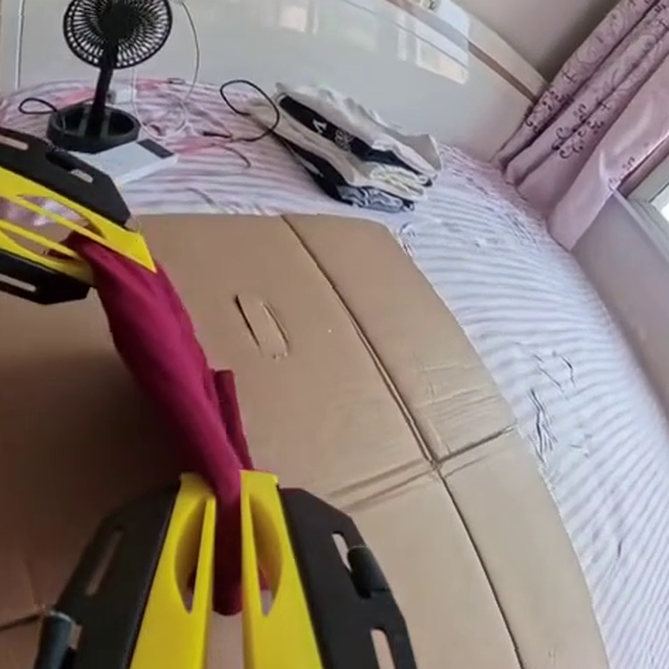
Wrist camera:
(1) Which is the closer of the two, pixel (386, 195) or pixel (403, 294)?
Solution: Pixel (403, 294)
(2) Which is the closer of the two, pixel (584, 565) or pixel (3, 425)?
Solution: Pixel (3, 425)
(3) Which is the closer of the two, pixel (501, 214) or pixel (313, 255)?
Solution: Pixel (313, 255)
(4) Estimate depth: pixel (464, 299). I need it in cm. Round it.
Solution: 100 cm
